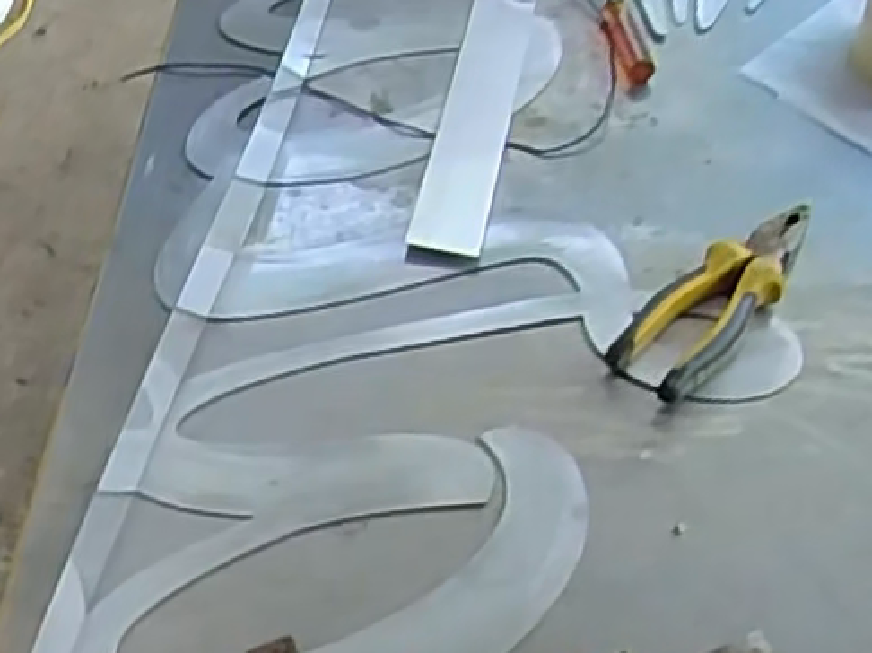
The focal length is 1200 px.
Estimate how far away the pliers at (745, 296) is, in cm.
77.0
